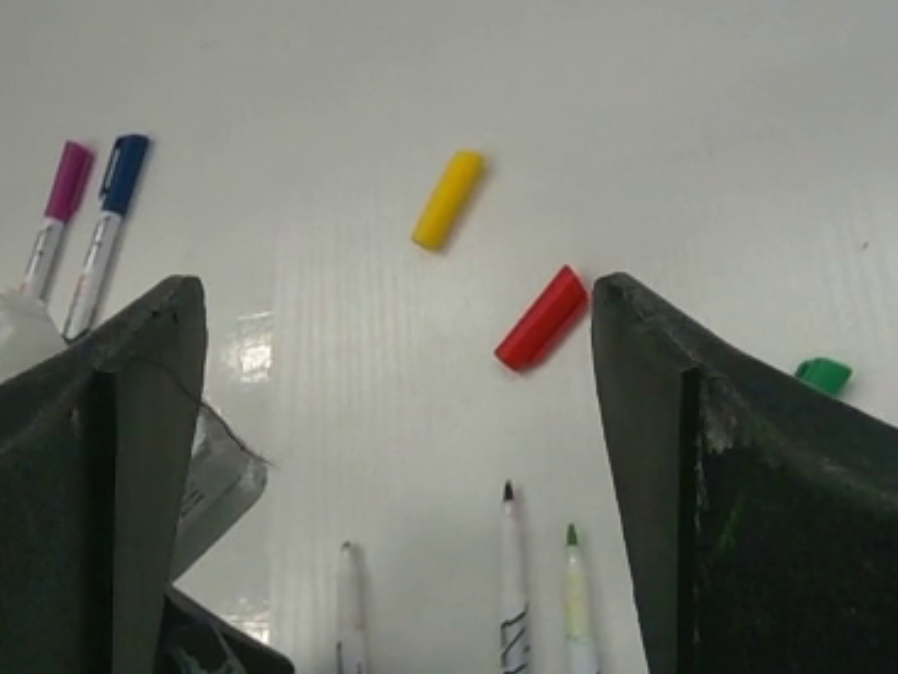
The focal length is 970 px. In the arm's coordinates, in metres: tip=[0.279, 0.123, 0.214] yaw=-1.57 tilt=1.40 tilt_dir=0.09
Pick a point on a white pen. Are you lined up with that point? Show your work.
White pen: pixel (575, 584)
Where the gripper would land if lowered vertically: (672, 503)
Error right in the image ≈ -0.033 m
Error up in the image ≈ -0.023 m
Image right, in the arm's axes = (cos(yaw), sin(yaw)) = (cos(-1.57), sin(-1.57)) = (0.001, -1.000)
Image up, in the arm's axes = (-sin(yaw), cos(yaw)) = (1.000, 0.001)
Move = error right × image right + error up × image up = -0.033 × (0.001, -1.000) + (-0.023) × (1.000, 0.001) = (-0.023, 0.033) m
Goal = tip + move = (0.279, 0.123) + (-0.023, 0.033) = (0.256, 0.156) m
Distance to move = √((-0.023)² + 0.033²) = 0.040 m
Lined up (within 0.02 m)? 0.040 ≥ 0.02, so no
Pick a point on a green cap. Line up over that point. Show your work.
Green cap: pixel (820, 366)
Where the gripper would land if lowered vertically: (672, 503)
Error right in the image ≈ 0.052 m
Error up in the image ≈ 0.036 m
Image right, in the arm's axes = (cos(yaw), sin(yaw)) = (cos(-1.57), sin(-1.57)) = (0.001, -1.000)
Image up, in the arm's axes = (-sin(yaw), cos(yaw)) = (1.000, 0.001)
Move = error right × image right + error up × image up = 0.052 × (0.001, -1.000) + 0.036 × (1.000, 0.001) = (0.036, -0.052) m
Goal = tip + move = (0.279, 0.123) + (0.036, -0.052) = (0.315, 0.071) m
Distance to move = √(0.036² + (-0.052)²) = 0.063 m
Lined up before moving (within 0.02 m)? 0.063 ≥ 0.02, so no
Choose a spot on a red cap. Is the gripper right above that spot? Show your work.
Red cap: pixel (565, 297)
Where the gripper would land if lowered vertically: (672, 503)
Error right in the image ≈ -0.027 m
Error up in the image ≈ 0.072 m
Image right, in the arm's axes = (cos(yaw), sin(yaw)) = (cos(-1.57), sin(-1.57)) = (0.001, -1.000)
Image up, in the arm's axes = (-sin(yaw), cos(yaw)) = (1.000, 0.001)
Move = error right × image right + error up × image up = -0.027 × (0.001, -1.000) + 0.072 × (1.000, 0.001) = (0.072, 0.027) m
Goal = tip + move = (0.279, 0.123) + (0.072, 0.027) = (0.351, 0.150) m
Distance to move = √(0.072² + 0.027²) = 0.077 m
Lined up (within 0.02 m)? 0.077 ≥ 0.02, so no
